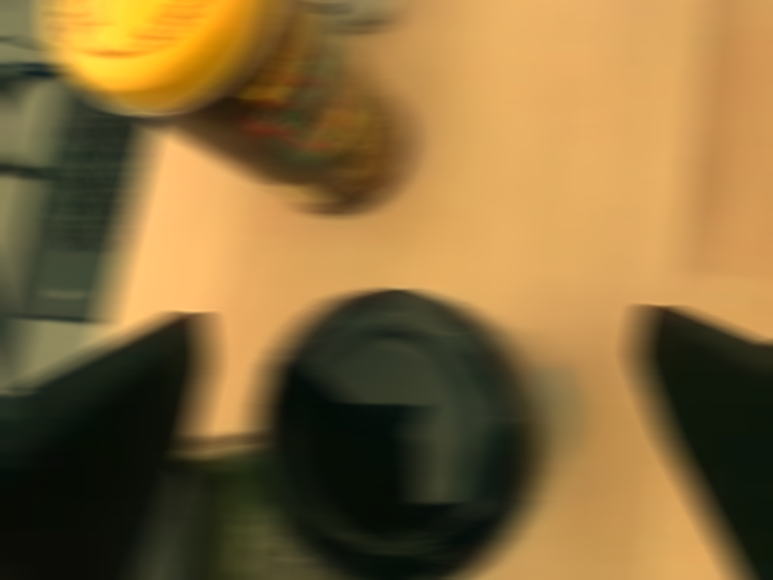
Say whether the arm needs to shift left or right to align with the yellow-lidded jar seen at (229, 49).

Left, no doubt.

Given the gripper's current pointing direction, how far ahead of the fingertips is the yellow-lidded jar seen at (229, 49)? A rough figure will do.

3 cm or so.

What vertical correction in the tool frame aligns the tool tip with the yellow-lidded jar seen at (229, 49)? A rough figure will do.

Target offset 4 cm up.

